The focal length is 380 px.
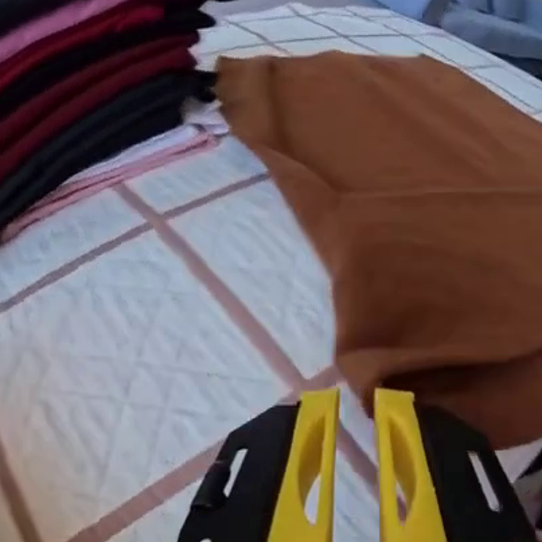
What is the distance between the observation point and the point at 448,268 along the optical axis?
28.2cm

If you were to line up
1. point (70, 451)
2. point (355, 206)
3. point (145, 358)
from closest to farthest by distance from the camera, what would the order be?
point (70, 451), point (145, 358), point (355, 206)

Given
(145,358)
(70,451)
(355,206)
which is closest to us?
(70,451)

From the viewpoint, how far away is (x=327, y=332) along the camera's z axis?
252mm

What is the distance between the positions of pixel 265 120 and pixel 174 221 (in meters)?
0.172

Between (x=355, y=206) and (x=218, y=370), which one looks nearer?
(x=218, y=370)

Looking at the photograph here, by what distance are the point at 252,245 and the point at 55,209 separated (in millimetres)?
204

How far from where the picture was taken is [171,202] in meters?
0.343

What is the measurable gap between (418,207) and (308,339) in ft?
0.541

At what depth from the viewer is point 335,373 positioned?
9.19 inches

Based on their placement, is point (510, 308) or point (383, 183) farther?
point (383, 183)

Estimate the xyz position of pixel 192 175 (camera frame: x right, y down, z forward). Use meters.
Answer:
(-0.076, -0.094, 0.372)

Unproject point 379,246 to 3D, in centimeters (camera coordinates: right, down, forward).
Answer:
(8.1, -2.1, 28.5)

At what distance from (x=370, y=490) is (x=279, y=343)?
110 millimetres

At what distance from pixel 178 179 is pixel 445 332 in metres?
0.277

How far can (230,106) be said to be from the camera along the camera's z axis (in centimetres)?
44.4

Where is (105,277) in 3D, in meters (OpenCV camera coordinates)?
(-0.126, -0.001, 0.284)

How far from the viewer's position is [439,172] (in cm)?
37.6

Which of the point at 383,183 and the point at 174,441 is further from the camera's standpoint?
the point at 383,183

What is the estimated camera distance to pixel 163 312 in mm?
260

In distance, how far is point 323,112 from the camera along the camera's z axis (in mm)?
454

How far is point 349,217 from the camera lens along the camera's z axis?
30.7cm

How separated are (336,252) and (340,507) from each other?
18.0 cm
